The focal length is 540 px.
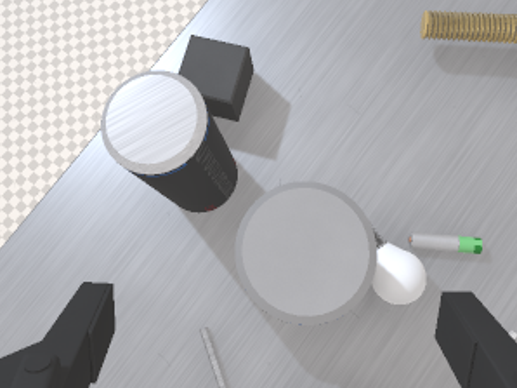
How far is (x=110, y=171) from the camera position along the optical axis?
393mm

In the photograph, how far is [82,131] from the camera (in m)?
1.39

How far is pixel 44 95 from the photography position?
55.87 inches

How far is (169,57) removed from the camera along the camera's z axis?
40.6 cm

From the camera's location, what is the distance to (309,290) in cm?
24.7

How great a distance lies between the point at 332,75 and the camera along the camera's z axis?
39.2 cm

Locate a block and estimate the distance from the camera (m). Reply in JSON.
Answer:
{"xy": [219, 74], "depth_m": 0.355}

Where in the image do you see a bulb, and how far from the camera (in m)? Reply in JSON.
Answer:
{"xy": [398, 273], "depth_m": 0.332}

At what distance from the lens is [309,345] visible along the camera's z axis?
36.1 centimetres

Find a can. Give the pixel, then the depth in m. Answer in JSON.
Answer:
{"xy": [306, 252], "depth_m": 0.250}

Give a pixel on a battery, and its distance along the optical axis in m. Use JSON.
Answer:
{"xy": [444, 242], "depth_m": 0.355}

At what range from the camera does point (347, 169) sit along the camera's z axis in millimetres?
379
